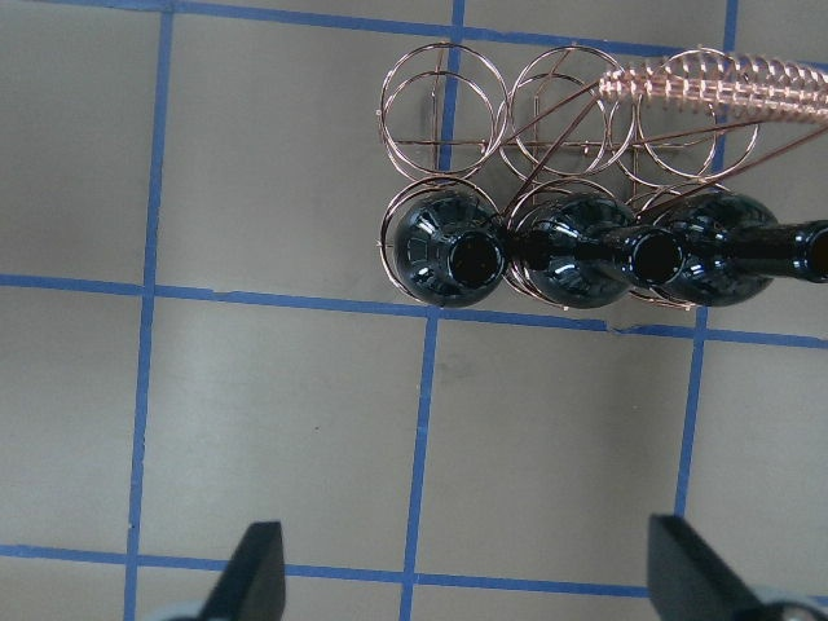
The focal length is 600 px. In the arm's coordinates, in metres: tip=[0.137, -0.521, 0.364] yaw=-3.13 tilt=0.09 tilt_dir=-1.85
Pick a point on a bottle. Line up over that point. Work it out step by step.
Bottle: at (582, 249)
Going straight down, the gripper lands at: (421, 375)
Gap right in the image ≈ 0.085 m
Gap up in the image ≈ 0.090 m
Image right, in the arm's axes = (cos(yaw), sin(yaw)) = (cos(-3.13), sin(-3.13)) = (-1.000, -0.012)
Image up, in the arm's axes = (-sin(yaw), cos(yaw)) = (0.012, -1.000)
Move = gap right · image right + gap up · image up = 0.085 · (-1.000, -0.012) + 0.090 · (0.012, -1.000) = (-0.084, -0.091) m
Target = tip + move = (0.137, -0.521) + (-0.084, -0.091) = (0.053, -0.612) m
Length of the move = √((-0.084)² + (-0.091)²) = 0.124 m
Already lined up (within 0.02 m)? 0.124 ≥ 0.02, so no
